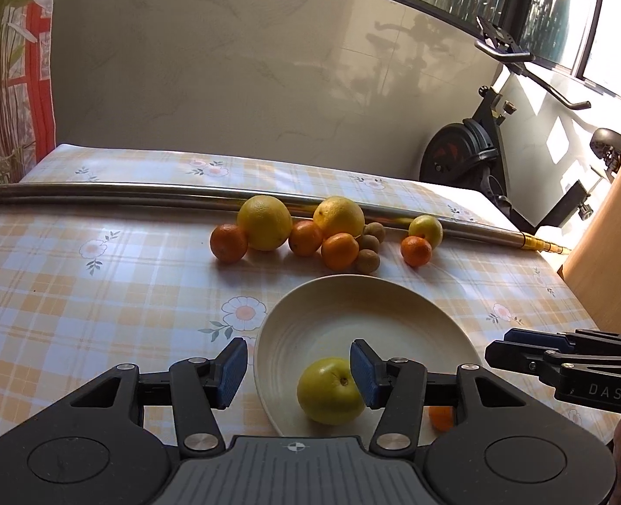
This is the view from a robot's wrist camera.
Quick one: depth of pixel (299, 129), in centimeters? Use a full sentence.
Pixel (299, 129) sits 146.1 centimeters from the camera.
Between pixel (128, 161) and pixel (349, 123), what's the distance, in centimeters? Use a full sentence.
The distance separating pixel (128, 161) and pixel (349, 123) is roughly 122.7 centimeters.
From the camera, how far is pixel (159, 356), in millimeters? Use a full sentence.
The distance between the lens and pixel (159, 356) is 222 millimeters.
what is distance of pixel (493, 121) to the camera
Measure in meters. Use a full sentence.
The camera is separated from pixel (493, 121) by 1.069 meters.
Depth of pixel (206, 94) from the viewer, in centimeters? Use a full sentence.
The z-distance from the camera to pixel (206, 94) is 128.0 centimeters.
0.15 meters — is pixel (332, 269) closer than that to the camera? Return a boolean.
false
